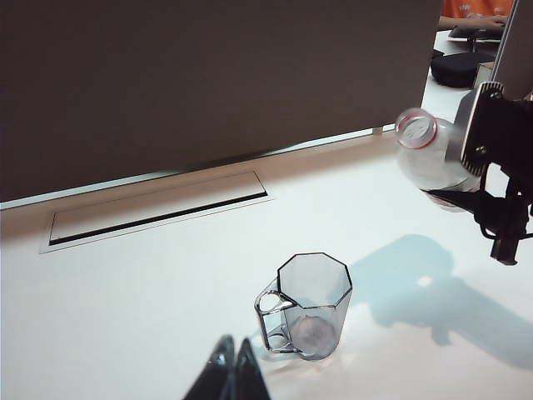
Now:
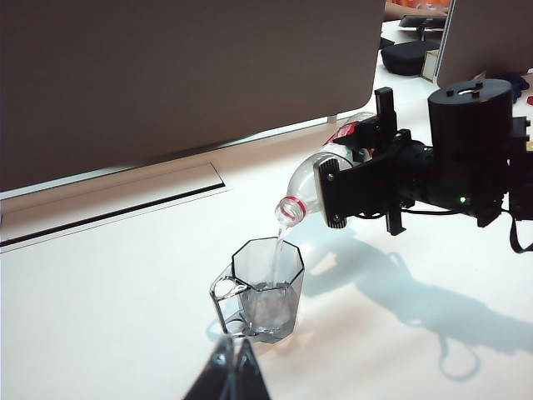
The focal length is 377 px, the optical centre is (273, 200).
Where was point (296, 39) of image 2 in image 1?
[346, 49]
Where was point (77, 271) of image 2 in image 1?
[121, 273]
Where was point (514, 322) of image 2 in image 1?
out of view
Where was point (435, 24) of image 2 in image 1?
[487, 35]
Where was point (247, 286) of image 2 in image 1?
[293, 302]
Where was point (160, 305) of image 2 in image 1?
[201, 313]
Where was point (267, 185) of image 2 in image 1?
[310, 196]
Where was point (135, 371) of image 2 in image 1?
[175, 379]
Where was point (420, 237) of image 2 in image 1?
[473, 259]
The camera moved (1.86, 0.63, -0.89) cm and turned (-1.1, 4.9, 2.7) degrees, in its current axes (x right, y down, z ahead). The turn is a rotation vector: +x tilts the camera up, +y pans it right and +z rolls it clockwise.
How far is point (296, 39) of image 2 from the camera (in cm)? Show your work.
Same point in image 1: (346, 49)
Lens distortion: small
Corrected for the turn = (346, 49) rotated by (1.1, -4.9, -2.7) degrees = (306, 40)
Shift in x = 306 - 296 = 10 px
Pixels from centre = 306 - 273 = 33 px
Depth = (focal length × move right - pixels from centre × move ahead) / shift = (377 × 1.86 - 33 × (-0.89)) / 10 = (701.22 - (-29.37)) / 10 = 730.59 / 10 = 73.1 cm
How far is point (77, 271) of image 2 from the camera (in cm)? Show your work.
Same point in image 1: (121, 273)
Lens distortion: small
Corrected for the turn = (121, 273) rotated by (1.1, -4.9, -2.7) degrees = (86, 276)
Shift in x = 86 - 77 = 9 px, too small to triangulate
Depth by eye ≈ 54.4 cm
